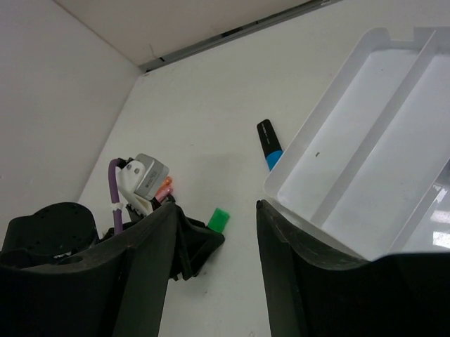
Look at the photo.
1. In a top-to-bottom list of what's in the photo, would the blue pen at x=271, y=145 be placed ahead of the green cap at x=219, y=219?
Yes.
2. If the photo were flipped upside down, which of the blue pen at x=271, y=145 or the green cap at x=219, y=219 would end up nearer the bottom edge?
The blue pen.
